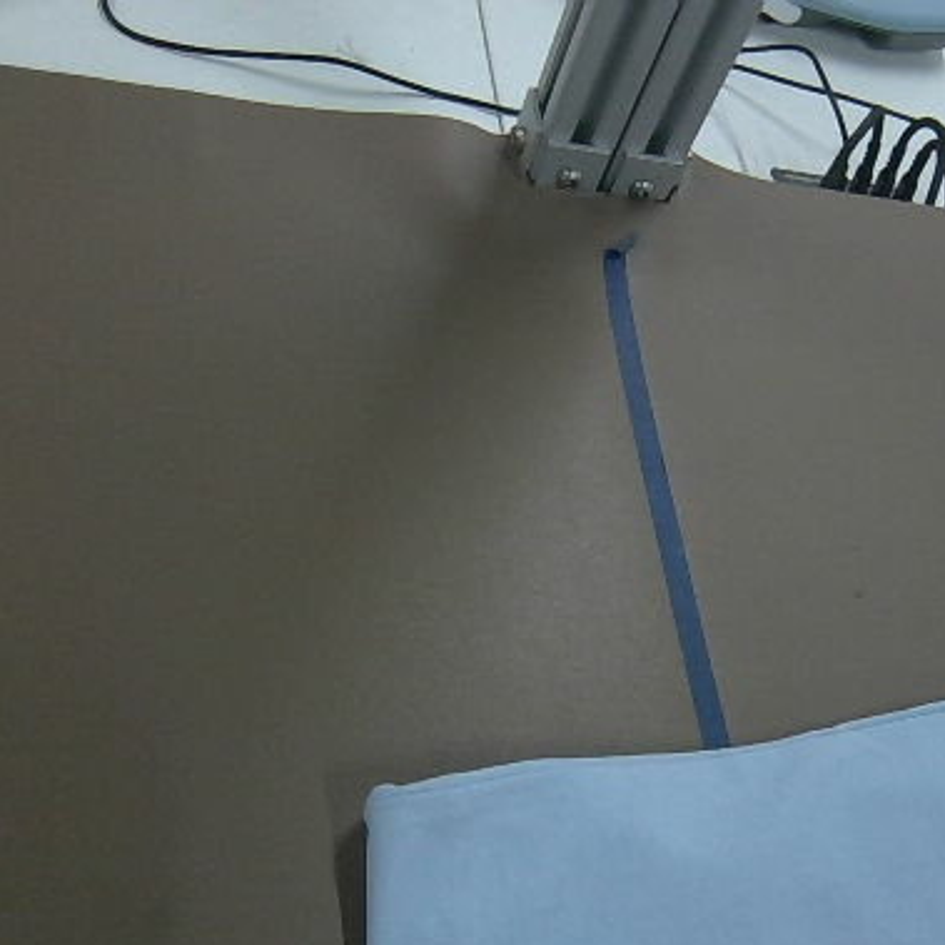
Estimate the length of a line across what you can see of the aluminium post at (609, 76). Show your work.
True span: about 6.6 cm
Opposite edges: (548, 51), (704, 117)
Span in the image = sqrt((704 - 548)^2 + (117 - 51)^2) = 169 px
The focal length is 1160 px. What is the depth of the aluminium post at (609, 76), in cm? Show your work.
Depth = focal length * true span / span in the image = 1160 * 6.6 / 169 = 45.3 cm
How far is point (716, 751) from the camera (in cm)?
38.4
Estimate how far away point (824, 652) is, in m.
0.421
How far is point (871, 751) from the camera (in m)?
0.406
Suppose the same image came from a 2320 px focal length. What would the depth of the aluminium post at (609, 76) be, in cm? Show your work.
Depth = focal length * true span / span in the image = 2320 * 6.6 / 169 = 90.6 cm
